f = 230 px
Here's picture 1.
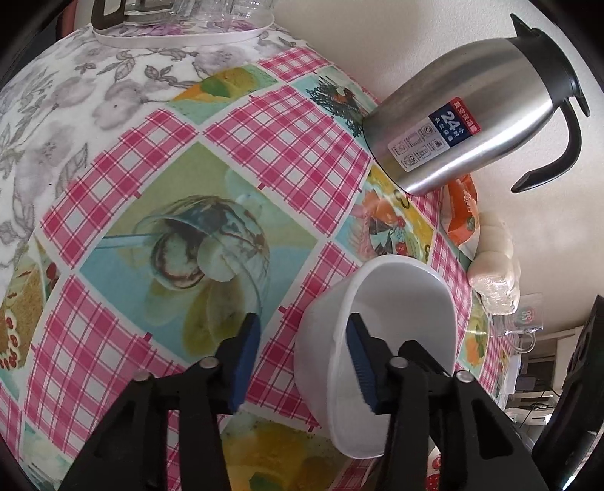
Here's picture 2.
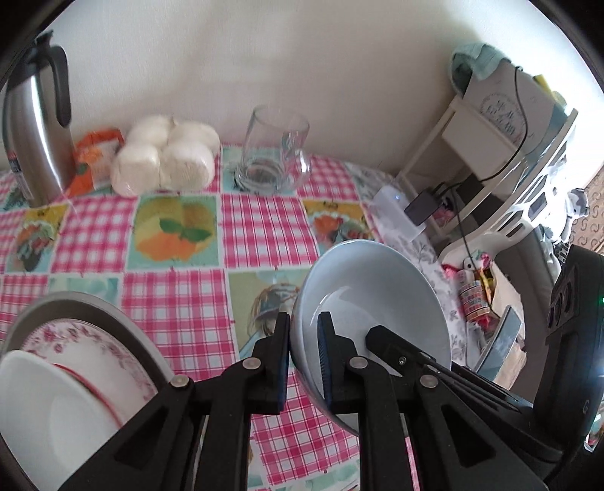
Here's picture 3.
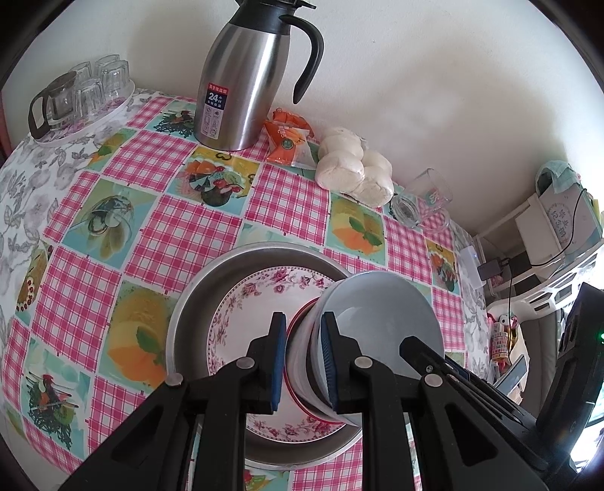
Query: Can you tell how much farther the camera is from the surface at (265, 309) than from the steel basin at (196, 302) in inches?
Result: 2 inches.
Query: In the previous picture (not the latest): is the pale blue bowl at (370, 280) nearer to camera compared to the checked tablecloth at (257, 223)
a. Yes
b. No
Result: a. Yes
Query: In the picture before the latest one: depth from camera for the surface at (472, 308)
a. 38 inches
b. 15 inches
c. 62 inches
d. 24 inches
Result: b. 15 inches
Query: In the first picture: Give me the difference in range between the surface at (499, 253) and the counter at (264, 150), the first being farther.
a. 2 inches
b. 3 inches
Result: b. 3 inches
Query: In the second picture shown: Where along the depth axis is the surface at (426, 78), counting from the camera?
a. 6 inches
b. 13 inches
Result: b. 13 inches
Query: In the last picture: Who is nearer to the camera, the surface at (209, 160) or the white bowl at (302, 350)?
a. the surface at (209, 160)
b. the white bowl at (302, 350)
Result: b. the white bowl at (302, 350)
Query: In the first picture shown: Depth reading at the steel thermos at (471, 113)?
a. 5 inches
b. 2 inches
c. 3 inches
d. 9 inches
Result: a. 5 inches
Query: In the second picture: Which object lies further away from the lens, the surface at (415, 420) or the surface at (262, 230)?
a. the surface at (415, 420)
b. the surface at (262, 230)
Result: b. the surface at (262, 230)
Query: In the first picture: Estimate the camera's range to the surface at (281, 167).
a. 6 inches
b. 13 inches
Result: a. 6 inches
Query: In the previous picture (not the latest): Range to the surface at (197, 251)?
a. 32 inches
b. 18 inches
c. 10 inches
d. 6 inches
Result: c. 10 inches
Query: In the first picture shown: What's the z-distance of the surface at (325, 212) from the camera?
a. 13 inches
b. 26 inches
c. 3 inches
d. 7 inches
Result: d. 7 inches
